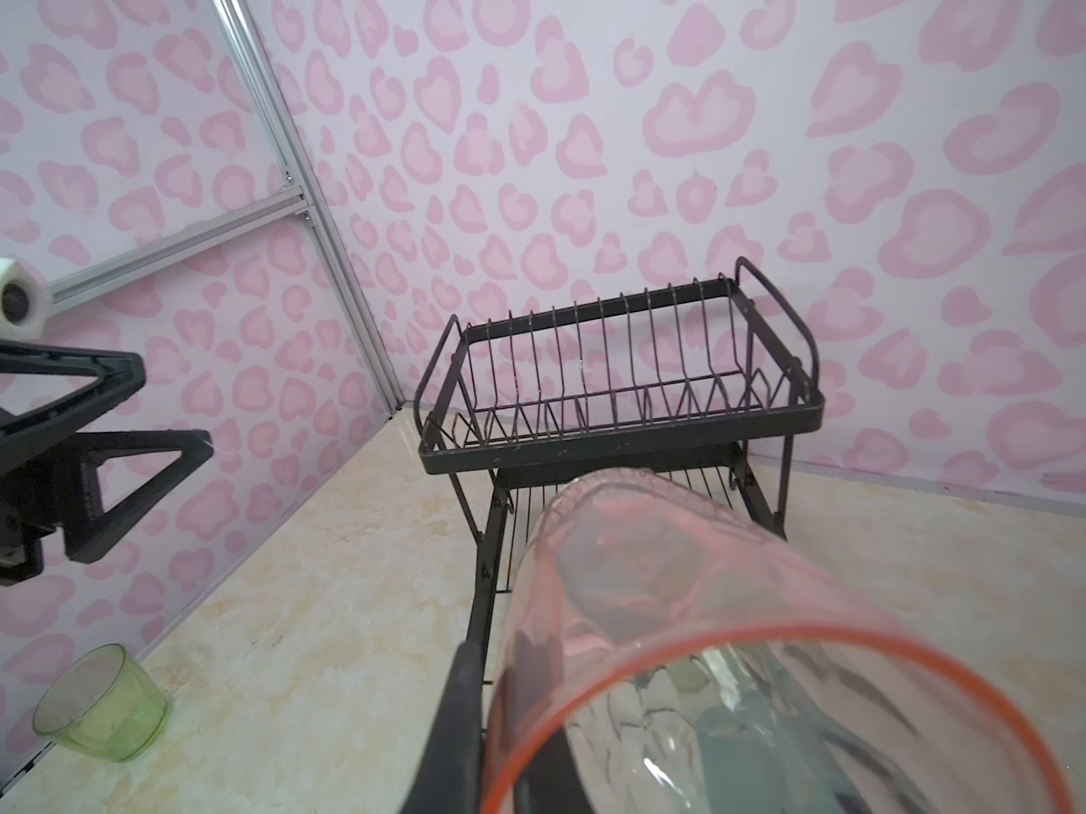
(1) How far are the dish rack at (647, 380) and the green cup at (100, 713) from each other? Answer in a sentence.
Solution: The dish rack at (647, 380) and the green cup at (100, 713) are 70.5 centimeters apart.
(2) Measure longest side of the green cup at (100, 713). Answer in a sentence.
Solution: In the real world, the longest dimension of the green cup at (100, 713) is about 11.7 centimeters.
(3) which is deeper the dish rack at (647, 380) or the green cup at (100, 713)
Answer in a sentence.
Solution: Of the dish rack at (647, 380) and the green cup at (100, 713), the one with the larger depth is the dish rack.
